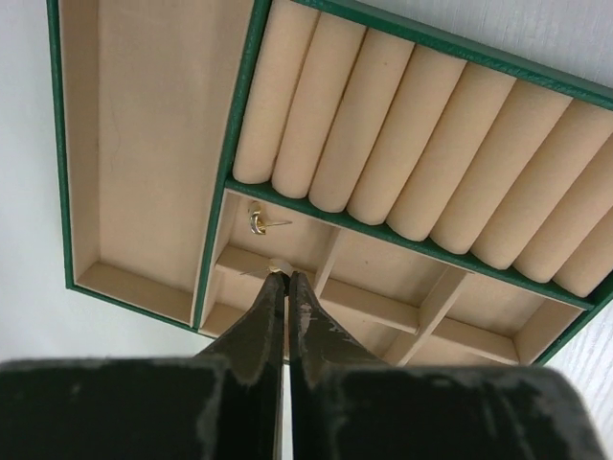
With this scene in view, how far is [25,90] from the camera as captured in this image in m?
0.17

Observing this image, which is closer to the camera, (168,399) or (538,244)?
(168,399)

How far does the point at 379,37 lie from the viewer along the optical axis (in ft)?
0.40

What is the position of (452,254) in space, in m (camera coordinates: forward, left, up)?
(0.156, -0.054, -0.009)

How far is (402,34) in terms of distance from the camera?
11.8 cm

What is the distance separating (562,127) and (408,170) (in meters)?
0.05

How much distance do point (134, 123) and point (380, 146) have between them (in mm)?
100

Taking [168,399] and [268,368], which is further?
[268,368]

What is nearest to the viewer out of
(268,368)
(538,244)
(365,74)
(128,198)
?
(268,368)

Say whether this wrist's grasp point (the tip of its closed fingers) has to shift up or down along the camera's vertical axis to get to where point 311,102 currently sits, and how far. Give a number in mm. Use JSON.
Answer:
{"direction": "up", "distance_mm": 61}

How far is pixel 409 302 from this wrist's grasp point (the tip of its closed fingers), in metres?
0.07

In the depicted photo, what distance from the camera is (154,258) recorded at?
205 millimetres

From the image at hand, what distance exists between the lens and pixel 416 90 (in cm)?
12.8

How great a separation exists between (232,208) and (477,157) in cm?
9.4

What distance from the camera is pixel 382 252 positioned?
0.588 ft

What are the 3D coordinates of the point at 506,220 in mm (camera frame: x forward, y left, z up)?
(147, -70, 3)

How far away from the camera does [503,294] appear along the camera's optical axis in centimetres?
17.9

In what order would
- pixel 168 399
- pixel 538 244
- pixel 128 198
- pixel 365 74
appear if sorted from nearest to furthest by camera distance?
pixel 168 399 → pixel 365 74 → pixel 538 244 → pixel 128 198

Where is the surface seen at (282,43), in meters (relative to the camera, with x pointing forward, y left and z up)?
(0.126, 0.008, 0.057)

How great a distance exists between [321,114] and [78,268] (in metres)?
0.14

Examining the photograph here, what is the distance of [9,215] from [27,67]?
0.09 metres

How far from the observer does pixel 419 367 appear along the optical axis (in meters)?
0.03

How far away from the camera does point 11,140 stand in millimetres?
187

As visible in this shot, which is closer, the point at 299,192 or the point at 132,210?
the point at 299,192

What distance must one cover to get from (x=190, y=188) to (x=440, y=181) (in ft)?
0.34

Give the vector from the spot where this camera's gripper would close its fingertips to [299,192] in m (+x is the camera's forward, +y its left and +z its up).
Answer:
(0.004, -0.004, 0.033)

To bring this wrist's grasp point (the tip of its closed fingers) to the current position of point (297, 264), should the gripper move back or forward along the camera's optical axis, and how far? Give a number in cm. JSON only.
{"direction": "forward", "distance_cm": 4.1}
